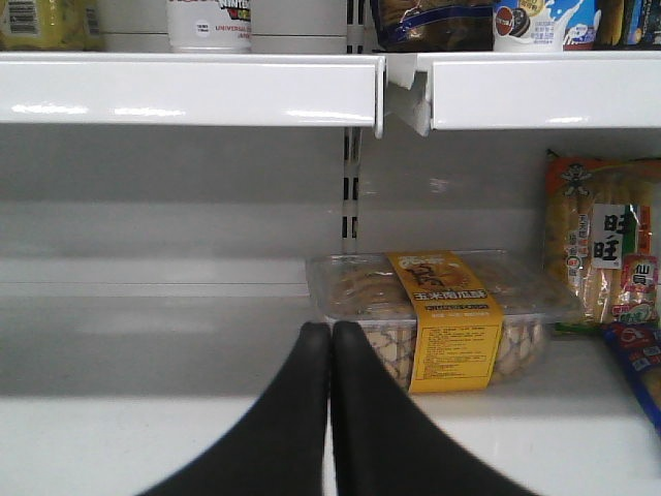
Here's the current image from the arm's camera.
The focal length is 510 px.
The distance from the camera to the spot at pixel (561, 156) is 573 mm.
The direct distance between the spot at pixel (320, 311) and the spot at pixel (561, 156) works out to 332 mm.
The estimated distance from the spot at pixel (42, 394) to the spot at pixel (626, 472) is 493 mm.
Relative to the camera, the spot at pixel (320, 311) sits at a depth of 442 mm.
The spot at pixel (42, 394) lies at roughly 475 mm from the camera.
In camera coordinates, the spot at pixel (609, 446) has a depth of 410 mm.
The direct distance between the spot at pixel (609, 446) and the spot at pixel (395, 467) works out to 430 mm.
